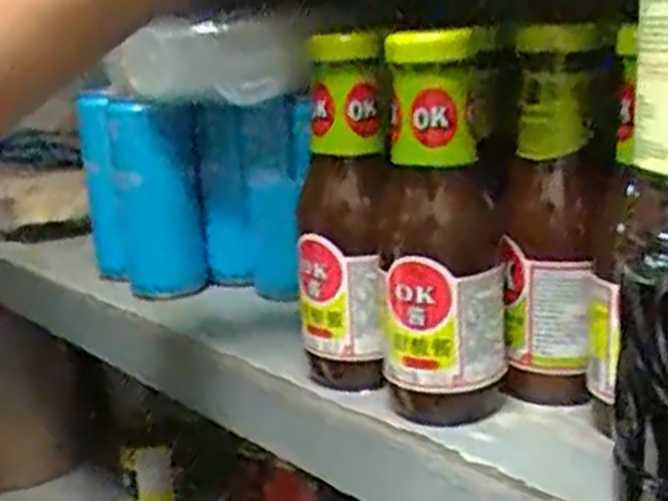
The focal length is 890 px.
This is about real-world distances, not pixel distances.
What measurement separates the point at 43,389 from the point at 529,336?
654mm

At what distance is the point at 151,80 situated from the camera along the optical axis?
557 millimetres

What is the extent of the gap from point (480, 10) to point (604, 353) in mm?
179

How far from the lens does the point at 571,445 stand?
0.401 metres

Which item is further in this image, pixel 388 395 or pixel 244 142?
pixel 244 142

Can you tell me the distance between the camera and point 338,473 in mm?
467

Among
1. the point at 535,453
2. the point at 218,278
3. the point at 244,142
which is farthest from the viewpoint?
the point at 218,278

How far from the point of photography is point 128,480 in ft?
2.991

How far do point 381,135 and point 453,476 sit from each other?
0.161 m

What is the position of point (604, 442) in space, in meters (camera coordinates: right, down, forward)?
(0.123, 0.088, 0.400)

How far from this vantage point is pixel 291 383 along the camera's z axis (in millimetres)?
494

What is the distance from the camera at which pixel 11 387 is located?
952mm

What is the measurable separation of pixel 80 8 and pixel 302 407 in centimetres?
23.3

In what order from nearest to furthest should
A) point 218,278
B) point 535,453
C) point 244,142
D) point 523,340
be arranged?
point 535,453
point 523,340
point 244,142
point 218,278

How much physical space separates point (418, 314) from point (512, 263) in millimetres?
55

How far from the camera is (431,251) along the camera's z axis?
1.373ft

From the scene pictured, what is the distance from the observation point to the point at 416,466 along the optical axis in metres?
0.412

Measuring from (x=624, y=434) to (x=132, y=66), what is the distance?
37.5 cm

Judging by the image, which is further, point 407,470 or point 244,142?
point 244,142

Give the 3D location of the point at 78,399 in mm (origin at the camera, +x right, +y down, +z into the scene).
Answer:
(-263, 154, 928)

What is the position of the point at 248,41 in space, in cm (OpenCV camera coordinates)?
(-5.0, -12.4, 52.6)

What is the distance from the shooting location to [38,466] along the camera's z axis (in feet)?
3.097
